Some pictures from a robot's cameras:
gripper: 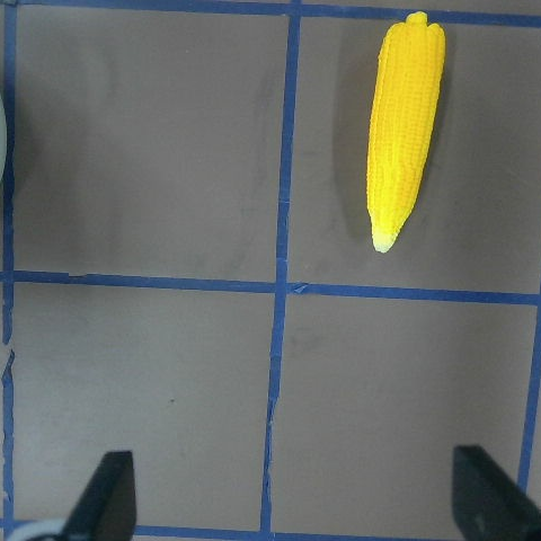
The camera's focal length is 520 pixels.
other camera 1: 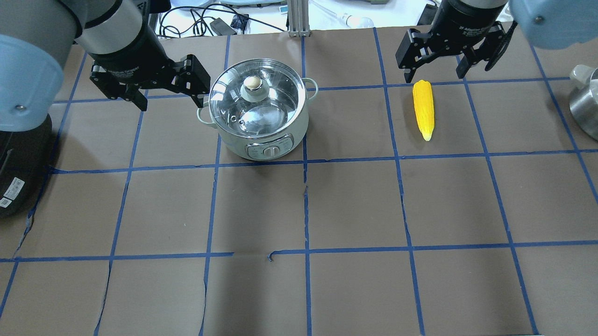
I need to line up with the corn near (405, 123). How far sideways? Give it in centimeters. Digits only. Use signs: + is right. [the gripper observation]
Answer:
+10.4
